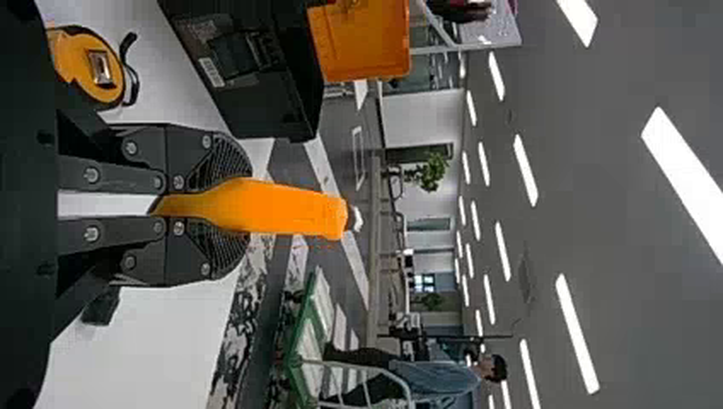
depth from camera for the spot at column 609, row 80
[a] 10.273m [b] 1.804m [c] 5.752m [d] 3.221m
d
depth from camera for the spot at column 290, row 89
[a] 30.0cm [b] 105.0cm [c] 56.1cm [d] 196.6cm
c
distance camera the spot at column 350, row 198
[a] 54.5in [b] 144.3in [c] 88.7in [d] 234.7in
d
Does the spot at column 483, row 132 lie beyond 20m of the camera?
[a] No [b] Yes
a
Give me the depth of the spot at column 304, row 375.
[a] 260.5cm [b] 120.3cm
a
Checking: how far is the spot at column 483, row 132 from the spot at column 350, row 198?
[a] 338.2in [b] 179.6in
b
